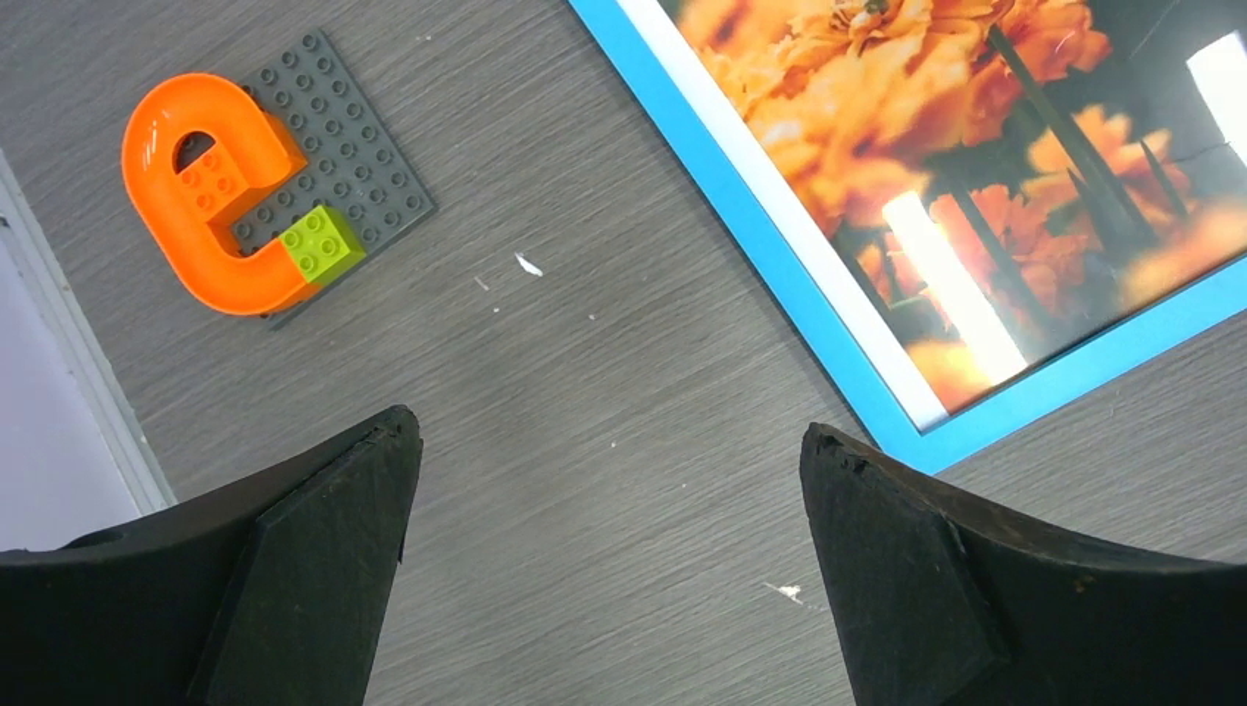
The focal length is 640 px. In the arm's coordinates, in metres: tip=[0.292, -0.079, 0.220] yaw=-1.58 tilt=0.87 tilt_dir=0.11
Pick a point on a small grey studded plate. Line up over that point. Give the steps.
Small grey studded plate: pixel (361, 163)
Going straight down, the gripper lands at: (668, 383)
Offset right in the picture ≈ -0.176 m
Offset up in the picture ≈ 0.127 m
Picture right, in the arm's axes = (cos(yaw), sin(yaw)) = (cos(-1.58), sin(-1.58)) = (-0.009, -1.000)
Picture up, in the arm's axes = (-sin(yaw), cos(yaw)) = (1.000, -0.009)
Move = offset right × picture right + offset up × picture up = -0.176 × (-0.009, -1.000) + 0.127 × (1.000, -0.009) = (0.129, 0.175) m
Goal = tip + move = (0.292, -0.079) + (0.129, 0.175) = (0.421, 0.096) m
Distance to move = √(0.129² + 0.175²) = 0.217 m
Lined up before the move (within 0.02 m)? 0.217 ≥ 0.02, so no
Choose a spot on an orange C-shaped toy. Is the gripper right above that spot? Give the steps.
Orange C-shaped toy: pixel (206, 193)
Going straight down, the gripper lands at: (668, 383)
Offset right in the picture ≈ -0.257 m
Offset up in the picture ≈ 0.109 m
Picture right, in the arm's axes = (cos(yaw), sin(yaw)) = (cos(-1.58), sin(-1.58)) = (-0.009, -1.000)
Picture up, in the arm's axes = (-sin(yaw), cos(yaw)) = (1.000, -0.009)
Move = offset right × picture right + offset up × picture up = -0.257 × (-0.009, -1.000) + 0.109 × (1.000, -0.009) = (0.111, 0.256) m
Goal = tip + move = (0.292, -0.079) + (0.111, 0.256) = (0.403, 0.177) m
Distance to move = √(0.111² + 0.256²) = 0.279 m
Lined up (within 0.02 m)? 0.279 ≥ 0.02, so no
